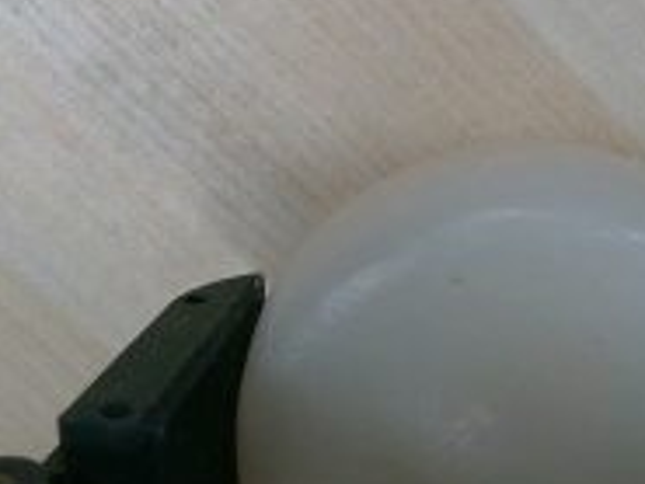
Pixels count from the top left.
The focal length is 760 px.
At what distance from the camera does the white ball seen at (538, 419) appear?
71 millimeters.
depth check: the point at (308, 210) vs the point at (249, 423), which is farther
The point at (308, 210).
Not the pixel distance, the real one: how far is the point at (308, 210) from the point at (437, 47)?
31 millimeters.
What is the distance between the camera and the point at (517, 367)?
70 millimeters.
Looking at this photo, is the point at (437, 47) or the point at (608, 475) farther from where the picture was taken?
The point at (437, 47).
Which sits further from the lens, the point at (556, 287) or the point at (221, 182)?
The point at (221, 182).
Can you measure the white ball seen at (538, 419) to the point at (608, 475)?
9 millimeters.
